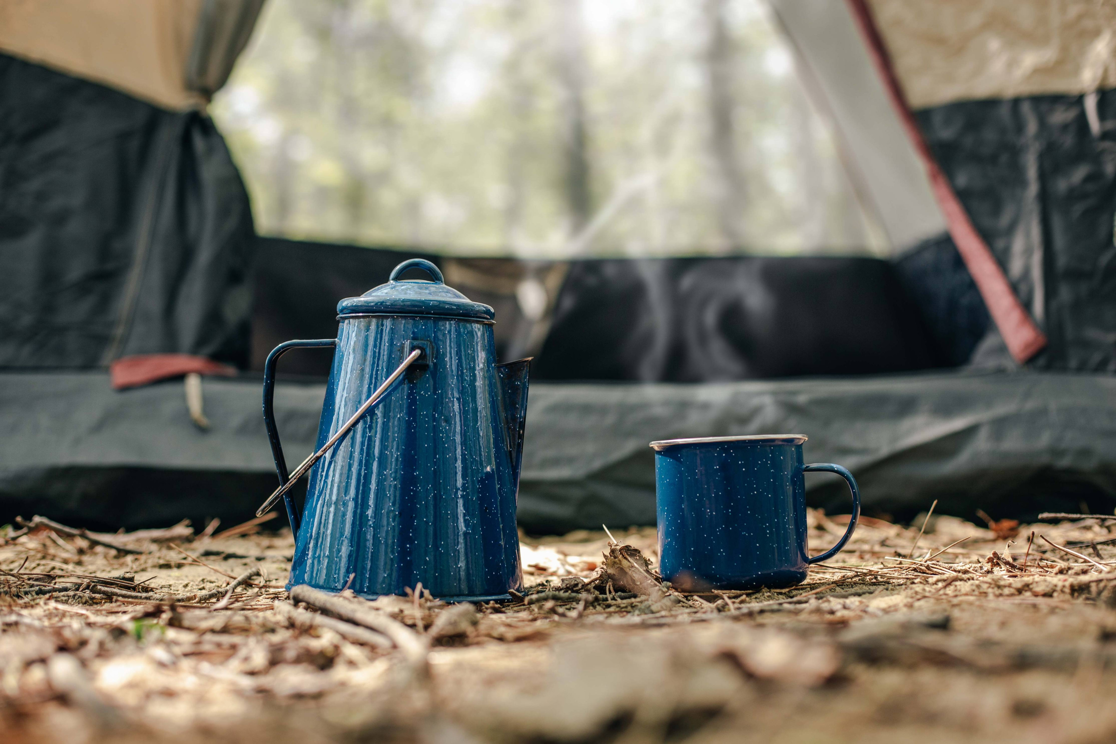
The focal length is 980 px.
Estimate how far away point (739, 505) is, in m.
0.613
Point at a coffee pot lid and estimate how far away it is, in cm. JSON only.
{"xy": [415, 297], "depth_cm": 60.6}
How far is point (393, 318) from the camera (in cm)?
60.3
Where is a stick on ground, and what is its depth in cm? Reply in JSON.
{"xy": [363, 618], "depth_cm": 49.6}
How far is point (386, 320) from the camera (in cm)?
60.3
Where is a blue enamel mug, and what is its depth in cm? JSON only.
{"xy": [738, 512], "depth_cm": 61.3}
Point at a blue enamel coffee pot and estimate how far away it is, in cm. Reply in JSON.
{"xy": [411, 450], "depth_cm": 59.3}
